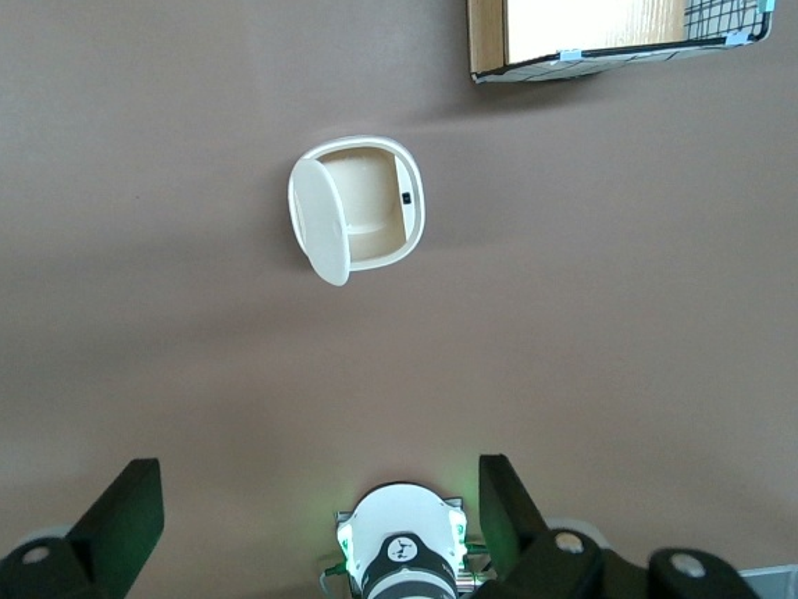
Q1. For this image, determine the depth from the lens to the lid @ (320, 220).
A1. 52.5 cm

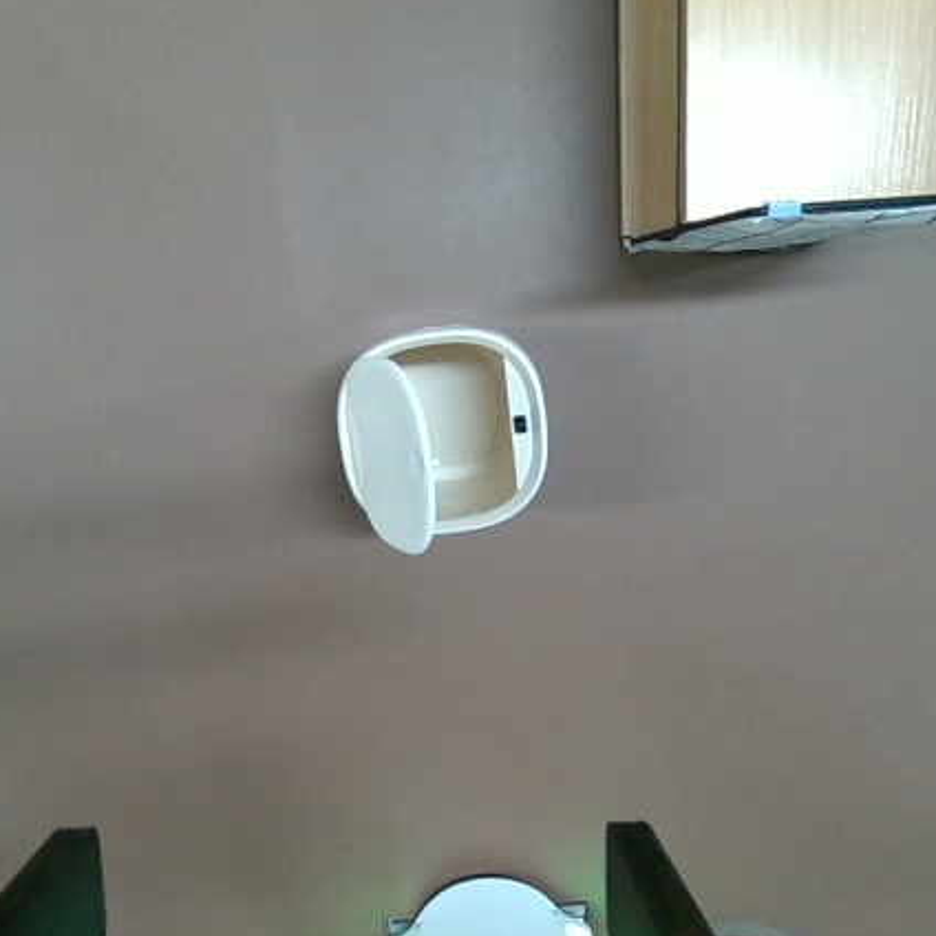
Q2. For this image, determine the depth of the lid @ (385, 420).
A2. 53.9 cm

